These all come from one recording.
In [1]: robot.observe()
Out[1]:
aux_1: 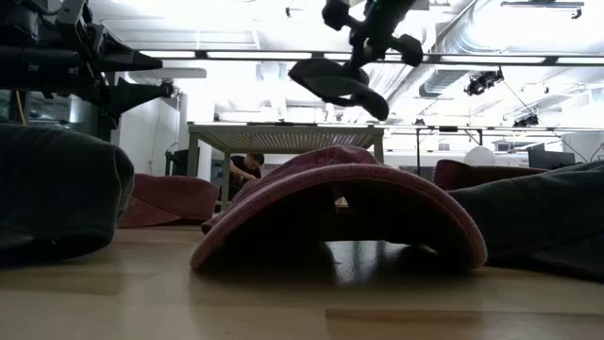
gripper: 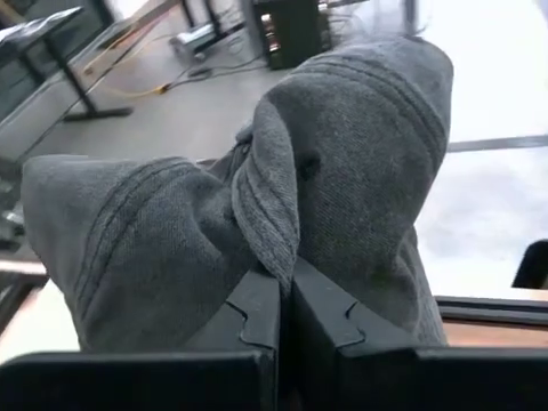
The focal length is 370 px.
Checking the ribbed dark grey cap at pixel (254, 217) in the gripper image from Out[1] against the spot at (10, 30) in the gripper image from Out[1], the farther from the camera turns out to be the spot at (10, 30) in the gripper image from Out[1].
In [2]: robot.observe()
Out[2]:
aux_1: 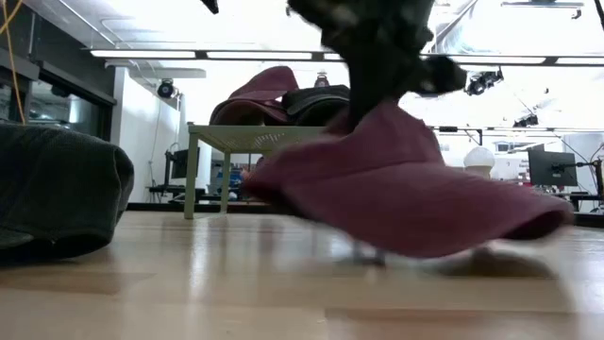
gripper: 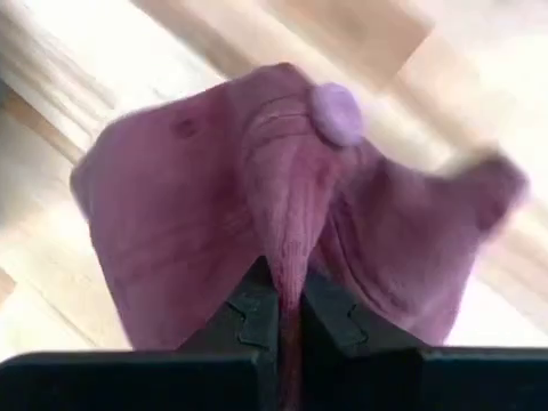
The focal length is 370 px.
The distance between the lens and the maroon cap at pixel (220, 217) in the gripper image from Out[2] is 0.12 meters.
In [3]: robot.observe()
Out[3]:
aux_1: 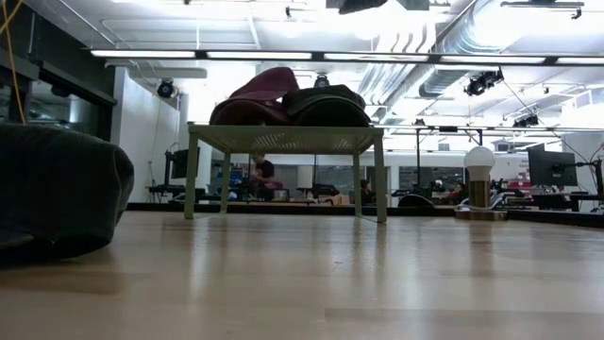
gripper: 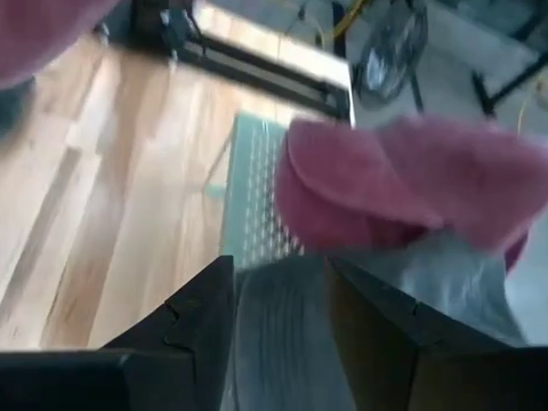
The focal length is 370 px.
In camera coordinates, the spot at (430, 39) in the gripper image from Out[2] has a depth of 0.20 meters.
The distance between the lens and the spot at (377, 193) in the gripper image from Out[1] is 0.12 meters.
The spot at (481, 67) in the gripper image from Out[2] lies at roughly 0.20 meters from the camera.
